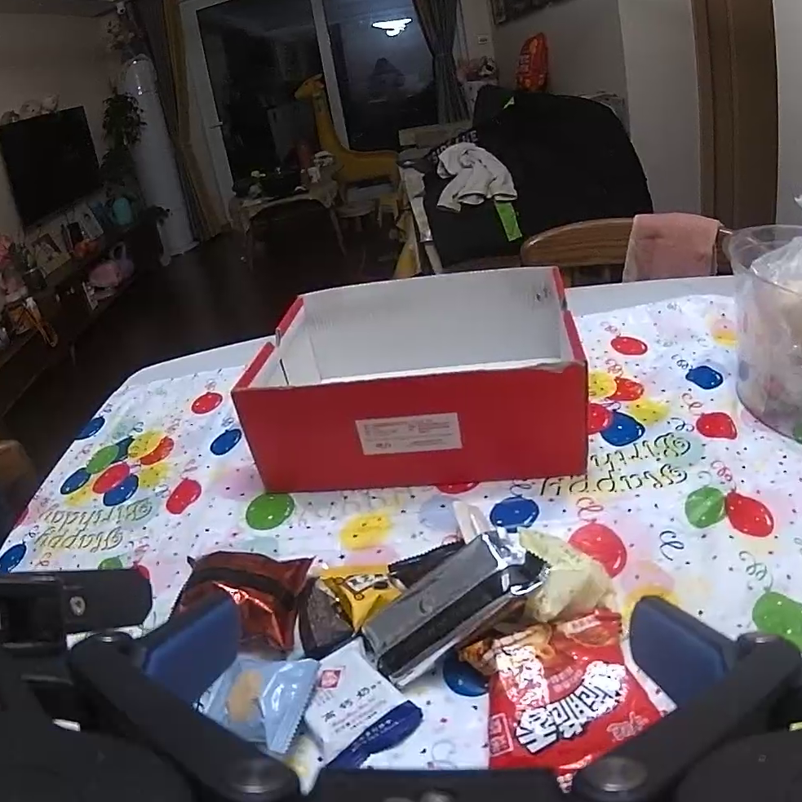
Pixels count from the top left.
Compared with the empty red box seen at (420,423), is the red snack bag seen at (567,706) on the right or the left in the picture?
Answer: right
Which way, closer to the camera or farther from it, must the red snack bag seen at (567,706) be carried to arrive at the empty red box seen at (420,423)?
Answer: farther
If someone slid the empty red box seen at (420,423) over to the silver bar seen at (453,613), would it travel up or down in the frame?
Answer: down
Is the empty red box seen at (420,423) narrow enough to fit in the gripper, which opens to 11 cm? True or false?
Answer: false
